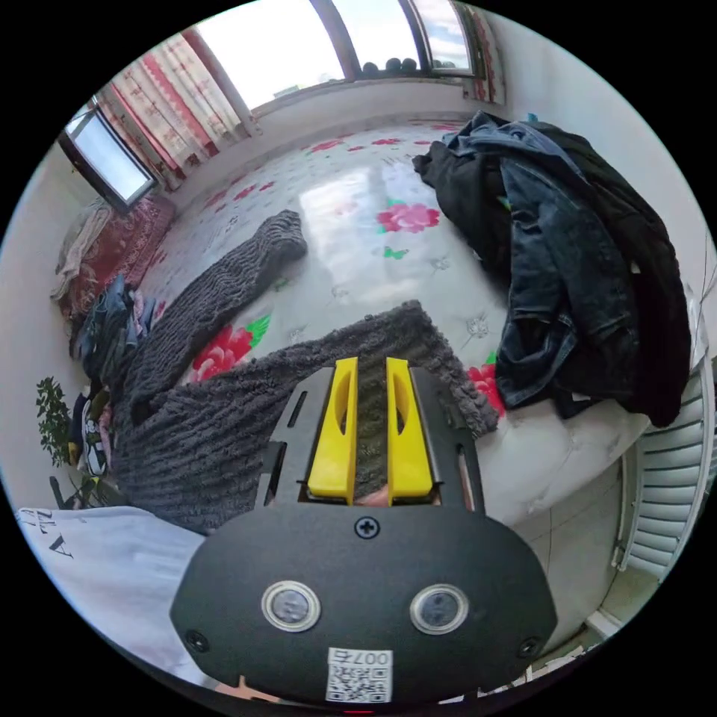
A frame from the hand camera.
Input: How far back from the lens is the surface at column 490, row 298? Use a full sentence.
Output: The range from the camera to the surface at column 490, row 298 is 12.2 inches.
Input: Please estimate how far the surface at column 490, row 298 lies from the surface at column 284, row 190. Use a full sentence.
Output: The Euclidean distance from the surface at column 490, row 298 to the surface at column 284, row 190 measures 33.1 inches.
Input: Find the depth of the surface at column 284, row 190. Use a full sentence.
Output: The surface at column 284, row 190 lies at roughly 25.3 inches from the camera.
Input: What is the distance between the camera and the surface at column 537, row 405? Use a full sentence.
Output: The surface at column 537, row 405 is at a depth of 9.4 inches.
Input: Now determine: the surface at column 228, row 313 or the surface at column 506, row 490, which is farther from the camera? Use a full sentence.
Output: Comparing how far the surface at column 228, row 313 and the surface at column 506, row 490 are from the camera, the farther is the surface at column 228, row 313.
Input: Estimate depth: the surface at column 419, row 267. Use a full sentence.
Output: In this image, the depth of the surface at column 419, row 267 is roughly 14.2 inches.
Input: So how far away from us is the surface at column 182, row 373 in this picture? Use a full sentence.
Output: Along the camera's viewing axis, the surface at column 182, row 373 is 16.4 inches out.
